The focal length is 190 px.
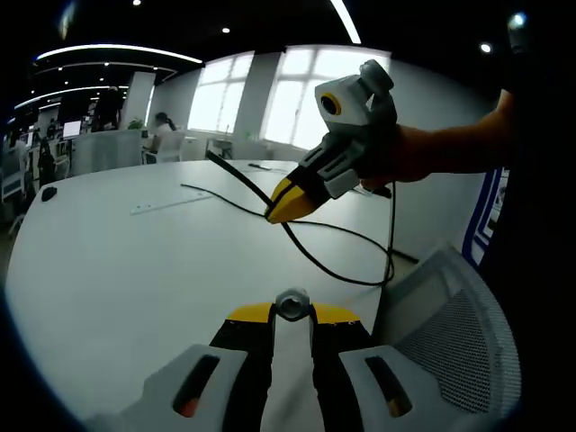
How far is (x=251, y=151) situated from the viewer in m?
2.366

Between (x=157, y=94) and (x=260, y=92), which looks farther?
(x=157, y=94)

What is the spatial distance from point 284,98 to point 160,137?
6.743 feet

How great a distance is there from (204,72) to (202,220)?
5.407 metres

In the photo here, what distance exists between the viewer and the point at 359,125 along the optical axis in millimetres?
164

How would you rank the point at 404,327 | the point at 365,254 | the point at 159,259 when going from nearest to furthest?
the point at 404,327 → the point at 159,259 → the point at 365,254

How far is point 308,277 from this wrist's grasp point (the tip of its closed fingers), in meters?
0.246

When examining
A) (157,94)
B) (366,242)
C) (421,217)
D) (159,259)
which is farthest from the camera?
(157,94)

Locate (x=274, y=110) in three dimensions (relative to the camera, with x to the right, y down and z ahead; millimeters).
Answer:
(-293, -1827, 2856)

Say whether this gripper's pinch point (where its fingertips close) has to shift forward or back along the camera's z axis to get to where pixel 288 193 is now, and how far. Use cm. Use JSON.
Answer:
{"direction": "forward", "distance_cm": 8.0}

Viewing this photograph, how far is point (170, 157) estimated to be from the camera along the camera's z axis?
239.3cm

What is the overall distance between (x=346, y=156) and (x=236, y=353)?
184 mm

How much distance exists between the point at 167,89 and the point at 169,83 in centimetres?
24.9

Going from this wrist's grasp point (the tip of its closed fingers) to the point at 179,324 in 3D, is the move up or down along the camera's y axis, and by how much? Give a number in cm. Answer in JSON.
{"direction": "down", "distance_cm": 7.9}

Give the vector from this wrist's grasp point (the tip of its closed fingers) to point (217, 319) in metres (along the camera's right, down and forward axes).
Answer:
(-0.104, 0.078, 0.103)

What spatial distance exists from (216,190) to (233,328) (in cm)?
68.1

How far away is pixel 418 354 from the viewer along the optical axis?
163 millimetres

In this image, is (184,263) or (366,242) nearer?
(184,263)

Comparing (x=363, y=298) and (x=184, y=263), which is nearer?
(x=184, y=263)

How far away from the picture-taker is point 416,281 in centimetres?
29.0

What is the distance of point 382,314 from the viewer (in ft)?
1.002

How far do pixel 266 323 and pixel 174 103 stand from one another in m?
6.569

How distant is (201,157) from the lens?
3.351 meters

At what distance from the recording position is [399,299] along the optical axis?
30.5 centimetres

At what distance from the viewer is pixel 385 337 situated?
245 millimetres

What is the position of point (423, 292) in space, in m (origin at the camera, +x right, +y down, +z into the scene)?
(0.232, 0.131, 0.258)

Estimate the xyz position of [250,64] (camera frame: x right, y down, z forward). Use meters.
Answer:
(-0.808, -3.053, 2.813)
